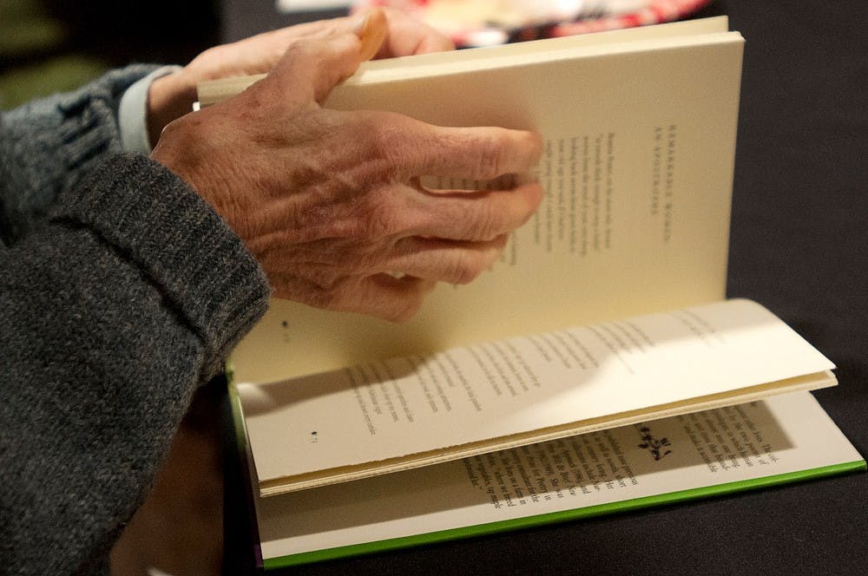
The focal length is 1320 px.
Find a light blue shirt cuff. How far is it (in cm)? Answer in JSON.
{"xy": [138, 112], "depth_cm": 60.3}
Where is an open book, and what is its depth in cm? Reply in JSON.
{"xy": [551, 283], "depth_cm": 53.6}
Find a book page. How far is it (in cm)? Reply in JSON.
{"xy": [511, 391], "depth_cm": 47.8}
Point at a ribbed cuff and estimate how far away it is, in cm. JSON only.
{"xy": [174, 247], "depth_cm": 43.0}
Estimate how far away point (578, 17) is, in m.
0.752
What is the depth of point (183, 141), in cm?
45.9
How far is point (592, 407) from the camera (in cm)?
46.4
